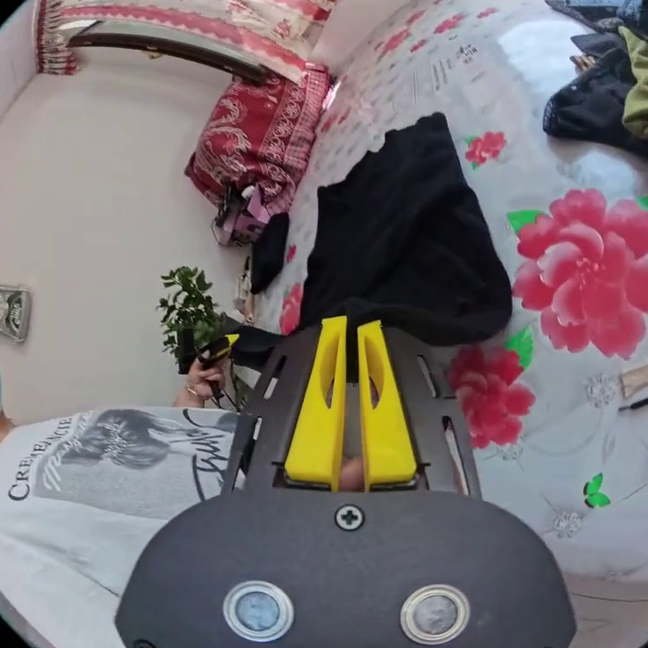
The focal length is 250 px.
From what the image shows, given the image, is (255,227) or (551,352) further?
(255,227)

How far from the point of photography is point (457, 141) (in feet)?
1.199

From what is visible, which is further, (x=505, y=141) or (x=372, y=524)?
(x=505, y=141)

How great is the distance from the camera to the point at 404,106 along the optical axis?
0.536 m

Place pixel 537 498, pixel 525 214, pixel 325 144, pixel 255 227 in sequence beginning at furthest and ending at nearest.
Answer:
pixel 255 227 > pixel 325 144 > pixel 525 214 > pixel 537 498

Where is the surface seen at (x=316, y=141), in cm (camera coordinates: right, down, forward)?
(-5.4, -96.2, 111.8)

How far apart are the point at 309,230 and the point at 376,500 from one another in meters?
0.906

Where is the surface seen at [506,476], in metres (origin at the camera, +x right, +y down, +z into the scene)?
(0.208, 0.177, 0.208)

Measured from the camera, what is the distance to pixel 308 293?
0.688 metres

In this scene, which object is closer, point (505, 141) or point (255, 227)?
point (505, 141)

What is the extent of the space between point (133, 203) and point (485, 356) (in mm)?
1803

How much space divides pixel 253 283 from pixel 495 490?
1.165 metres

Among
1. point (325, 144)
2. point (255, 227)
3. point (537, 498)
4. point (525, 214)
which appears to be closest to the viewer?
point (537, 498)

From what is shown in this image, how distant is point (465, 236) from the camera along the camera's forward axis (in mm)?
306

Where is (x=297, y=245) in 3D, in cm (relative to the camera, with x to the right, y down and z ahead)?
(-10.2, -30.0, 92.7)

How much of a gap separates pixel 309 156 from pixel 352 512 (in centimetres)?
142.8

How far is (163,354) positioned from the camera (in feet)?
4.130

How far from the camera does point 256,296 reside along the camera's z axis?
4.172 ft

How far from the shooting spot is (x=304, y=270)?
81.9 centimetres

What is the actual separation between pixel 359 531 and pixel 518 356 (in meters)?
0.294

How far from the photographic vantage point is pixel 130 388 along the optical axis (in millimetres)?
1122

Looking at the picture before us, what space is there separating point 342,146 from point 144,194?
1.240 meters

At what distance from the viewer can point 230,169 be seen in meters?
1.072
